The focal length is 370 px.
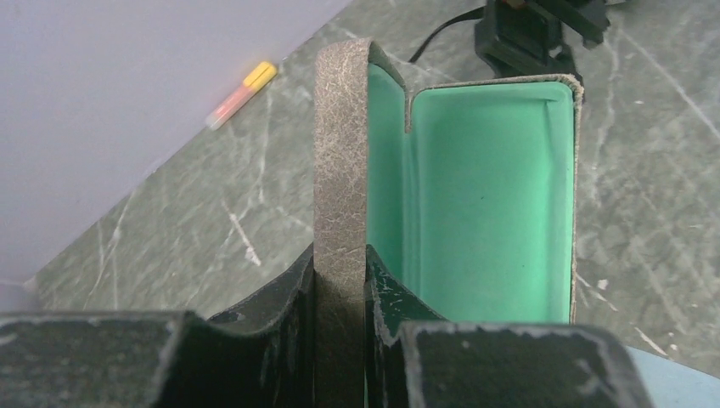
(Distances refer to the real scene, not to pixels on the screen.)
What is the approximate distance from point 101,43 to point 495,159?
1.345 ft

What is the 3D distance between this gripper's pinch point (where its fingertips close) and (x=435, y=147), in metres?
0.06

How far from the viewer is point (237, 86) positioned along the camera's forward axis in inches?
19.52

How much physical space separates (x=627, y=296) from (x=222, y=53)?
0.49 metres

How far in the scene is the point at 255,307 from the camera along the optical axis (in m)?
0.08

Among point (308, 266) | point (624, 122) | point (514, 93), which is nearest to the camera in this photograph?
point (308, 266)

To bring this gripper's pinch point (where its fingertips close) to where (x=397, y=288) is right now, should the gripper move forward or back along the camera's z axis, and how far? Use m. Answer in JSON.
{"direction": "back", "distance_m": 0.053}

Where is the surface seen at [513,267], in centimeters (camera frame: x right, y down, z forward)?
(7.0, 2.8, 16.7)

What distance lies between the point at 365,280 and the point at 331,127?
1.70 inches

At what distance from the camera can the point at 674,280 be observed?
28.5 cm

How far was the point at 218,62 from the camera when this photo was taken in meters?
0.46

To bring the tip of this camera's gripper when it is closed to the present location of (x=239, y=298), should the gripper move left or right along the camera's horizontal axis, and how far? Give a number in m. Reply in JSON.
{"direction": "left", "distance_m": 0.122}

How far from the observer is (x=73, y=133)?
412mm

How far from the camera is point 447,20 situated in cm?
44.3

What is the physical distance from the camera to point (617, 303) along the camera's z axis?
0.955 feet

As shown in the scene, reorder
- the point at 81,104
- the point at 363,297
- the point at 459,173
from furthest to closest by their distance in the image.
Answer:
the point at 81,104 → the point at 459,173 → the point at 363,297

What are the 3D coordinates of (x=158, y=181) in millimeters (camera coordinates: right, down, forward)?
(-273, -34, 495)

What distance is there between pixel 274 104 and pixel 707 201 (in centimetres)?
45.4

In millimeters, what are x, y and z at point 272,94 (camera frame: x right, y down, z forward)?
(-115, -148, 486)

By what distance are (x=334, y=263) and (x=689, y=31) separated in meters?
0.45

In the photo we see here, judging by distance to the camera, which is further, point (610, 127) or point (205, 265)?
point (205, 265)

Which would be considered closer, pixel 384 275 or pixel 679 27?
pixel 384 275

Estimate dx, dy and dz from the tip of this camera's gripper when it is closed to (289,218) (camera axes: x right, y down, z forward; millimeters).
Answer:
(-72, -3, 262)

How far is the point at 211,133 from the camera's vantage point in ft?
1.62

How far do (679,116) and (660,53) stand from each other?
0.07 metres

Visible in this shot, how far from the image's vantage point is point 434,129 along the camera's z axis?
16.4 cm

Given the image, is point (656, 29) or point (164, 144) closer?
point (656, 29)
